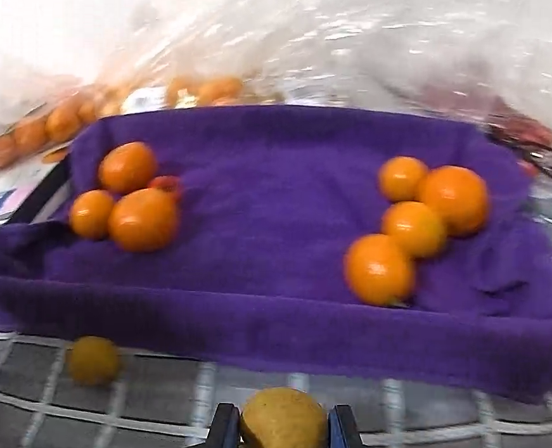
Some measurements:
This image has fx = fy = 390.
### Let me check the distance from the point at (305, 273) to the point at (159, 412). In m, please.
Approximately 0.103 m.

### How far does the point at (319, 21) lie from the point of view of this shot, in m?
Approximately 0.312 m.

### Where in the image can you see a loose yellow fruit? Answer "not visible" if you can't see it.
(94, 360)

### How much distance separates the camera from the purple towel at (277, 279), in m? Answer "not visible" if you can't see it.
Approximately 0.204 m.

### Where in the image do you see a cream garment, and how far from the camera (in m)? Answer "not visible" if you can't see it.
not visible

